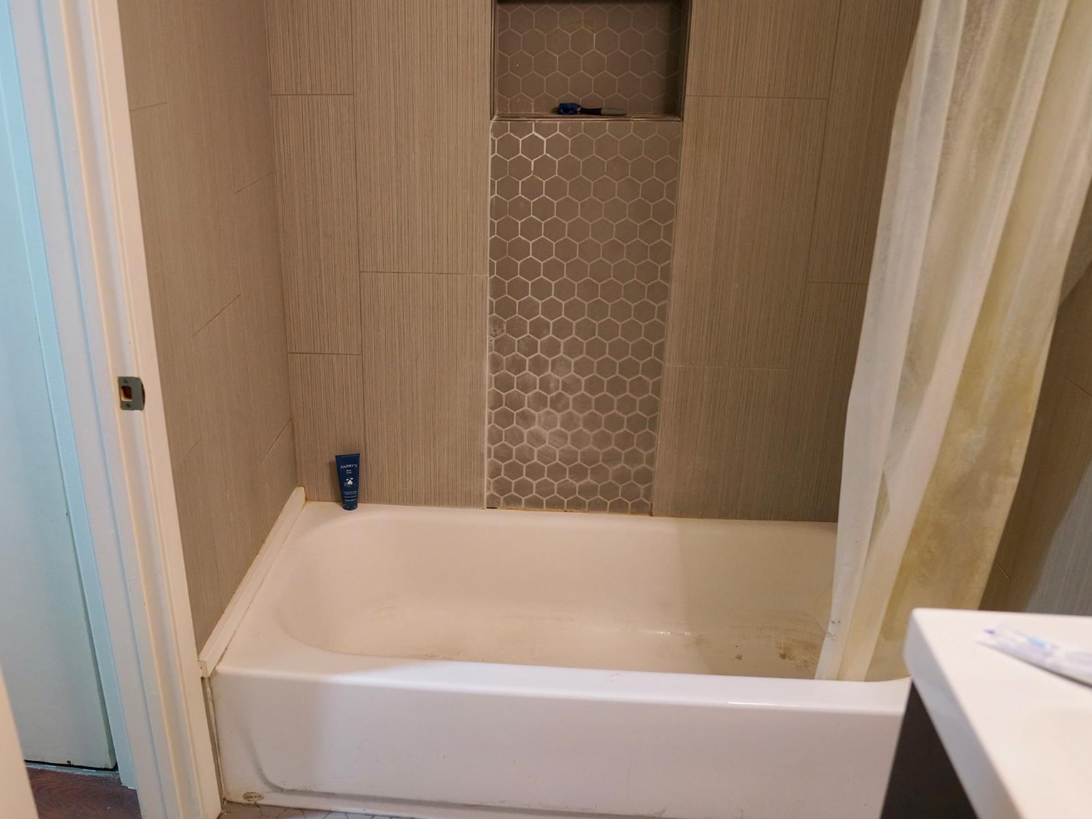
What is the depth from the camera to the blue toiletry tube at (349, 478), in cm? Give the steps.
Edge pixels: (347, 453), (347, 510)
Real size parallel to the image plane ~ 15.0 cm
Size in the image = 510 - 453 = 57 px
Focal length ~ 970 px
Depth = focal length * real size / size in the image = 970 * 15.0 / 57 = 255.3 cm
